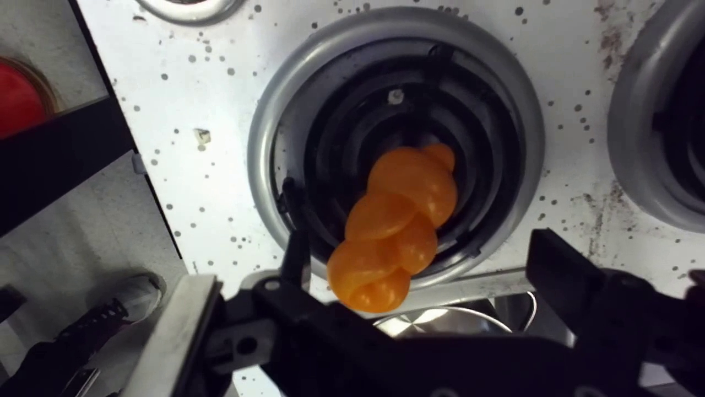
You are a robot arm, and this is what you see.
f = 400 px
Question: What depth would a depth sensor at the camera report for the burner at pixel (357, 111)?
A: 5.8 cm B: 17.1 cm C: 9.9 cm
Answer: B

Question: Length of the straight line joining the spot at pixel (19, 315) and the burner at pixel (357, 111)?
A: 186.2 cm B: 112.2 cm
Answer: B

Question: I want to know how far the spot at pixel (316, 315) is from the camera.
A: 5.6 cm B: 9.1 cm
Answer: B

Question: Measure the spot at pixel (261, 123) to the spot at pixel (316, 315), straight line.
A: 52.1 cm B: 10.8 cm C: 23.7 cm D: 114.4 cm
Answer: B

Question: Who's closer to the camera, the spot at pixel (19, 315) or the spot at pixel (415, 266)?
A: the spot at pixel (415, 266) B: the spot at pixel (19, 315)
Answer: A

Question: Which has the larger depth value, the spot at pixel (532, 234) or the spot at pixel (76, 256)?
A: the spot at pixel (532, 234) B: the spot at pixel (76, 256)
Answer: B

